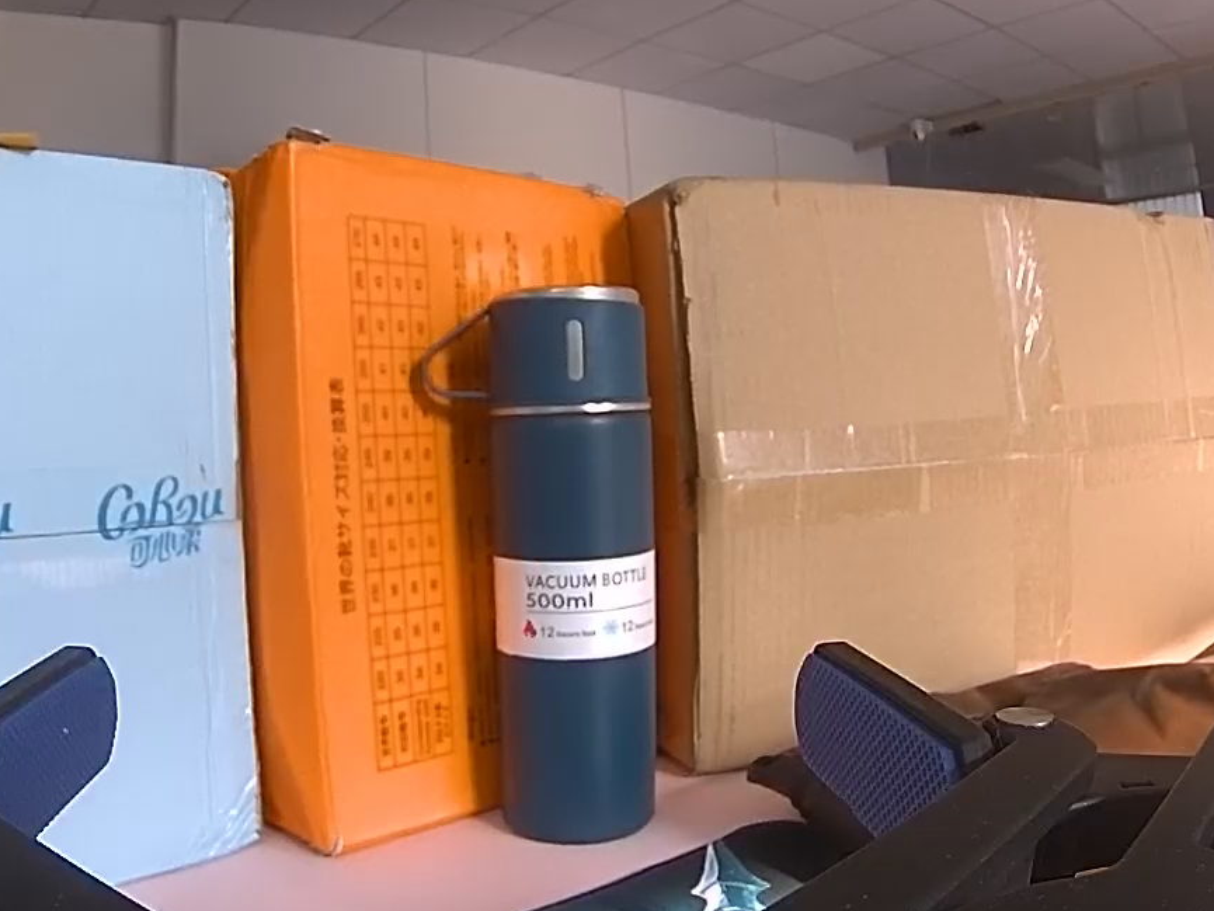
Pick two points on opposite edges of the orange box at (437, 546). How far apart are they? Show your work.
Physical size: about 27.8 cm
Endpoints: (429, 161), (444, 819)
Size in pixels = sqrt((444 - 429)^2 + (819 - 161)^2) = 658 px
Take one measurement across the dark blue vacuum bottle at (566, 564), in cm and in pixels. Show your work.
Physical size: about 6.2 cm
Endpoints: (495, 568), (655, 561)
Size in pixels = sqrt((655 - 495)^2 + (568 - 561)^2) = 160 px
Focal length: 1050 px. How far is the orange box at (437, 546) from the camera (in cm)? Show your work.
Distance from the camera = focal length * physical size / size in pixels = 1050 * 27.8 / 658 = 44.4 cm
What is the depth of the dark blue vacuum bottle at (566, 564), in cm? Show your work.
Distance from the camera = focal length * physical size / size in pixels = 1050 * 6.2 / 160 = 40.7 cm
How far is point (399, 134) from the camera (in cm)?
450.3
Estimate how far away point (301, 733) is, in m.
0.388
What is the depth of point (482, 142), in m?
4.700
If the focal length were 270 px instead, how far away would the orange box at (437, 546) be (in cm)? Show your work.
Distance from the camera = focal length * physical size / size in pixels = 270 * 27.8 / 658 = 11.4 cm
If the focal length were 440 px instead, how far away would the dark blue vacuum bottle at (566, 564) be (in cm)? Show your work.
Distance from the camera = focal length * physical size / size in pixels = 440 * 6.2 / 160 = 17.1 cm
